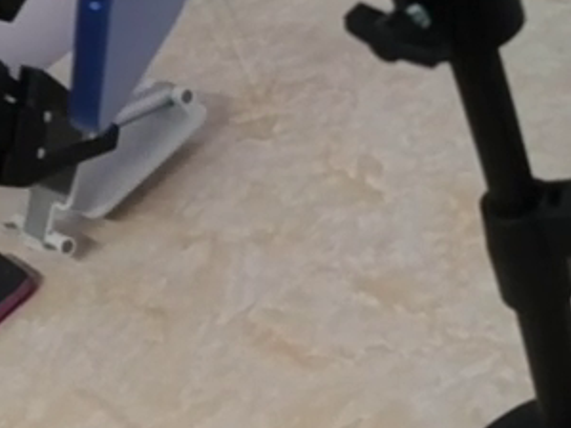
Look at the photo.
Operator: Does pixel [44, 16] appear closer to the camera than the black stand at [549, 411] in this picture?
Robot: no
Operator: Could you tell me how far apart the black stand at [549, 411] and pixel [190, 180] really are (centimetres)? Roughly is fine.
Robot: They're about 38 cm apart.
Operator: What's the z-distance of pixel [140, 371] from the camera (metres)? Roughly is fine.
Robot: That's 0.50 m.
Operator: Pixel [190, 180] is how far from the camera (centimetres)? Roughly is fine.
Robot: It's about 63 cm away.
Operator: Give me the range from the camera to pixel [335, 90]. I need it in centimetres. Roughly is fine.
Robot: The depth is 64 cm.
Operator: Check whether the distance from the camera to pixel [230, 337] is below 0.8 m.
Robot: yes
